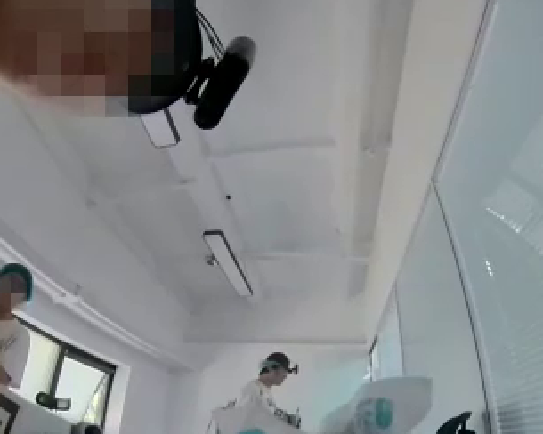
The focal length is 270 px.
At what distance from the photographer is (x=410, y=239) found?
1.736 m

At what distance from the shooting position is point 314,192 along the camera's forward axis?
9.754 ft

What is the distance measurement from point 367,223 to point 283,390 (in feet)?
8.705

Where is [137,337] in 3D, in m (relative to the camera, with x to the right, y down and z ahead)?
(-1.600, 1.247, 2.901)

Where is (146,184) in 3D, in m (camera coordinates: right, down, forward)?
(-1.310, -0.385, 2.998)

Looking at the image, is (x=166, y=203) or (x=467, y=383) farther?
(x=166, y=203)

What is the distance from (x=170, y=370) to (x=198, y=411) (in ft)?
2.700

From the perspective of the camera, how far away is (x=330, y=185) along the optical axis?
9.465ft

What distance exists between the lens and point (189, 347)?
13.682 feet

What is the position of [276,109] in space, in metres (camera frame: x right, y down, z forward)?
(0.019, -0.925, 2.432)

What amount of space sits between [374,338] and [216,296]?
2720 mm

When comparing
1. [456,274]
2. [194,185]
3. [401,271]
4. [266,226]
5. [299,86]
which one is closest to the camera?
[456,274]

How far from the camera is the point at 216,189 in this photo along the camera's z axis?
3042mm

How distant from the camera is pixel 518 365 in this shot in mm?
461

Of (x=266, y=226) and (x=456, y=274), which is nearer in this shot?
(x=456, y=274)

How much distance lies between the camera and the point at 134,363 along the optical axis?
3260mm

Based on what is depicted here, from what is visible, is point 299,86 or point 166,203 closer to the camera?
point 299,86

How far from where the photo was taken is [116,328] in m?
2.670

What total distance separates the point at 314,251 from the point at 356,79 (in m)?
2.195

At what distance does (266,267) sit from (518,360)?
3649 mm

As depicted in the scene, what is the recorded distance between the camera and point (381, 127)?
2.404m

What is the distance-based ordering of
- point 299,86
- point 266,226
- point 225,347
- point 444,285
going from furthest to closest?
1. point 225,347
2. point 266,226
3. point 299,86
4. point 444,285

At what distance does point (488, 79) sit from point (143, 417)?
4703 mm
